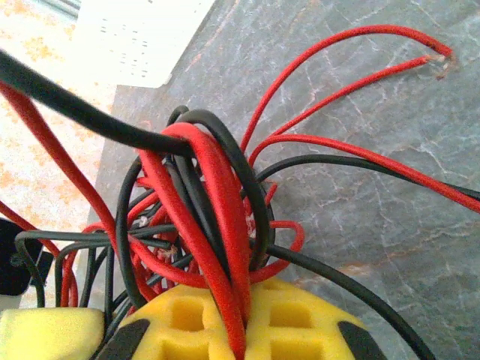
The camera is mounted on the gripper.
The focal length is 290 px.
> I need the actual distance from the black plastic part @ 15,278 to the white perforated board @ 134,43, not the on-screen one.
23.3 cm.
